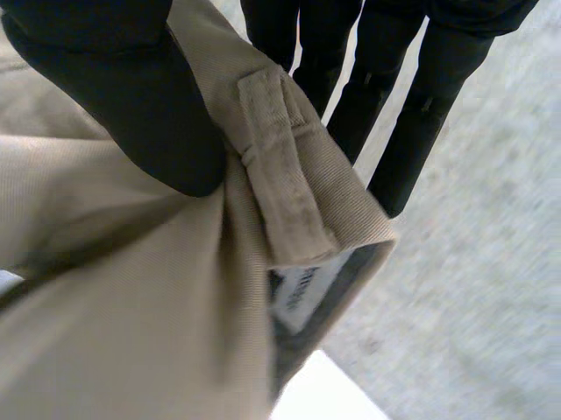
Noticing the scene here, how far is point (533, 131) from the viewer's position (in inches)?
19.83

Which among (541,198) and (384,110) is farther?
(384,110)

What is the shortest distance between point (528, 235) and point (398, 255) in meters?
0.184

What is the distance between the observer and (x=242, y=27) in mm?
738

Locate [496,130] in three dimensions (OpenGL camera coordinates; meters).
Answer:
(0.336, 0.117, -0.525)

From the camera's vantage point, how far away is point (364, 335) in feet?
1.915

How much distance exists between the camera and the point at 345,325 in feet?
1.960

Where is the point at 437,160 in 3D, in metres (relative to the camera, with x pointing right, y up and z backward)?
(0.260, 0.076, -0.557)

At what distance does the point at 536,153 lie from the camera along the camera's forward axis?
1.640ft

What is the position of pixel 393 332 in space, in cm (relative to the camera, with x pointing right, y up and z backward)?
(19.0, -20.7, -56.6)

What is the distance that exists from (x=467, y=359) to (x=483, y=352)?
2.5 cm

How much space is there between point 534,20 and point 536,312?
43.3 cm

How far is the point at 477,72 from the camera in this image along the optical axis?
1.775ft

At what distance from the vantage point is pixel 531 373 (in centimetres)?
48.5

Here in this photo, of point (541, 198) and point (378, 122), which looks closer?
point (541, 198)

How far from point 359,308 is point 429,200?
215mm

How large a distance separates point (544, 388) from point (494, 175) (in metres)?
0.307

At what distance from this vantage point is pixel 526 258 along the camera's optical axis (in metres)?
0.497

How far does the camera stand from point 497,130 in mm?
524

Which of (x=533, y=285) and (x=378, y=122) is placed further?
(x=378, y=122)

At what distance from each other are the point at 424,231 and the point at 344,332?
0.221 metres
